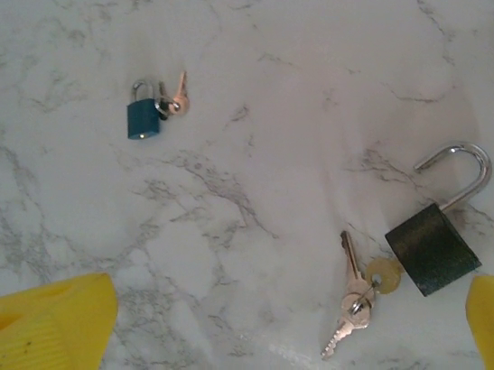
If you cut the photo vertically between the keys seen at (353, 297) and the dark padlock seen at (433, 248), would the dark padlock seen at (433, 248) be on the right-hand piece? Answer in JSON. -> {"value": "yes"}
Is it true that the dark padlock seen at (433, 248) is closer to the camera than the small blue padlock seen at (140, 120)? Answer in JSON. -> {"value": "yes"}
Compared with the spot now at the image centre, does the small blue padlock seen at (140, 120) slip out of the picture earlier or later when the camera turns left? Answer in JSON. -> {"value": "later"}
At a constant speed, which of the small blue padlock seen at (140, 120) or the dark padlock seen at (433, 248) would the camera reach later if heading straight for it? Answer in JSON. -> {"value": "the small blue padlock"}
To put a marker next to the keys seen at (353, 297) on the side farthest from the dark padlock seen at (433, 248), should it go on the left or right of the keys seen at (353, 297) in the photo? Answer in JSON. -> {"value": "left"}
